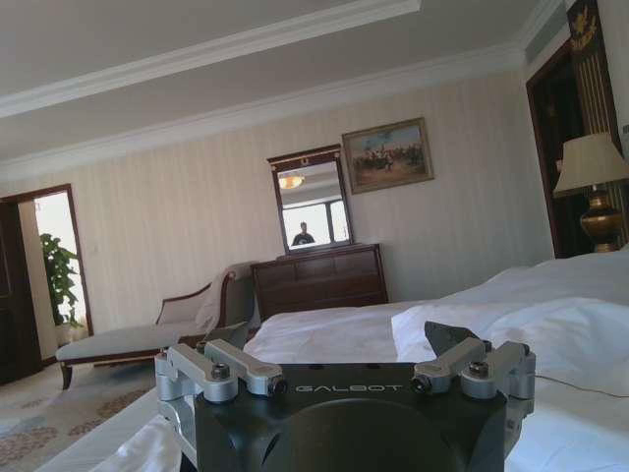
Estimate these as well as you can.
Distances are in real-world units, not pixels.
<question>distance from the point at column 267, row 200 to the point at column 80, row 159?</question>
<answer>They're about 2.19m apart.</answer>
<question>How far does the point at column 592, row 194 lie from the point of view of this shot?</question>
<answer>2.30m, roughly.</answer>
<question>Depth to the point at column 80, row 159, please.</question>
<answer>Maybe 4.25m.</answer>
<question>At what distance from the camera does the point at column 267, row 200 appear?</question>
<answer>Estimated at 3.93m.</answer>
